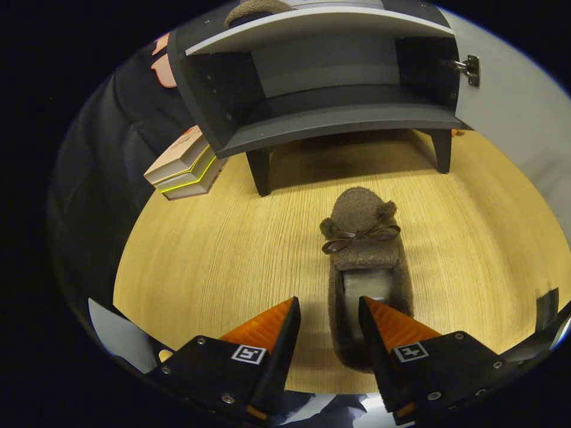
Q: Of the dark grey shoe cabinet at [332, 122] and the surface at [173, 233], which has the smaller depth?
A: the dark grey shoe cabinet at [332, 122]
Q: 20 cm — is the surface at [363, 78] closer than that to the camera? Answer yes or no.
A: no
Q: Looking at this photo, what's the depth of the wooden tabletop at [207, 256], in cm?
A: about 28.2 cm
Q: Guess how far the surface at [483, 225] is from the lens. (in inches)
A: about 6.5 in
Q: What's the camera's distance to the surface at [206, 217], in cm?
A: about 34.9 cm
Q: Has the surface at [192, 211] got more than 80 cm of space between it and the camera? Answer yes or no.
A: no
